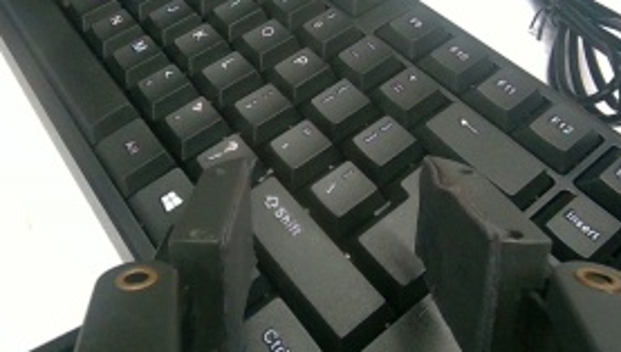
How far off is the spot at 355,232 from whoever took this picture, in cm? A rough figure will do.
13 cm
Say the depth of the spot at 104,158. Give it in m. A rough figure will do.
0.14 m
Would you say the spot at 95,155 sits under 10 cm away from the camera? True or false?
false
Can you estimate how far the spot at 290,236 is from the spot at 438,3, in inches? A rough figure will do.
5 in
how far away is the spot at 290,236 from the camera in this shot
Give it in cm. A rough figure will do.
12 cm
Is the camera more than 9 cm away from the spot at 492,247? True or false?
false
